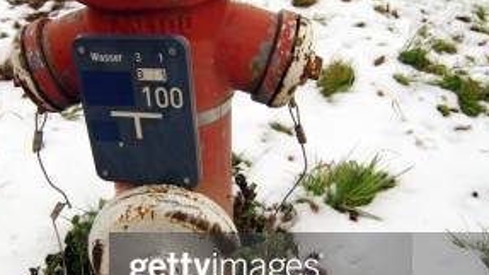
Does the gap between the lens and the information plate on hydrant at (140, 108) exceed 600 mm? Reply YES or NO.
YES

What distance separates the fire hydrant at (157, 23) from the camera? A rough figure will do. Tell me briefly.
1041 mm.

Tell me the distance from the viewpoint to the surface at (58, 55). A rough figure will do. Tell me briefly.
Depth: 1185 mm.

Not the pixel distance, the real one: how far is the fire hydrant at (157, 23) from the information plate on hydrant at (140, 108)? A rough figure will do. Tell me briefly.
145 mm or so.

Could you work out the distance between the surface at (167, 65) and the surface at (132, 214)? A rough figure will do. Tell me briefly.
Close to 263 mm.

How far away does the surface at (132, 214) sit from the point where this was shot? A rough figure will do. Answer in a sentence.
The depth is 1132 mm.

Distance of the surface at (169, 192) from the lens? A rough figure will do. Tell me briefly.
Approximately 1136 mm.

